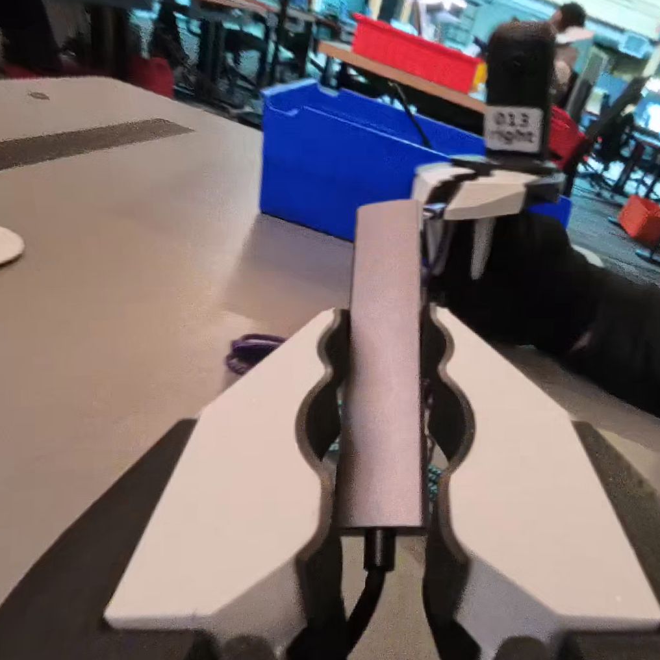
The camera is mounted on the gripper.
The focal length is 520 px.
What's farther from the viewpoint: the surface at (401, 553) or the surface at (210, 610)?
The surface at (401, 553)
Estimate the camera's range to the surface at (152, 491). (in millimeters)
82 millimeters
Is the camera more than 300 millimeters away from the surface at (357, 408)? (Y/N)
N
What's the distance to the surface at (99, 267) from the camera position in millimeters?
358 millimeters
please estimate depth for the surface at (285, 434)
(in millimeters)
91 millimeters
What's the distance to the surface at (274, 466) from the camera position in millimeters?
84 millimeters
Give an estimate of the distance between the surface at (274, 466) and the surface at (210, 610). (in millimeters)
25 millimeters
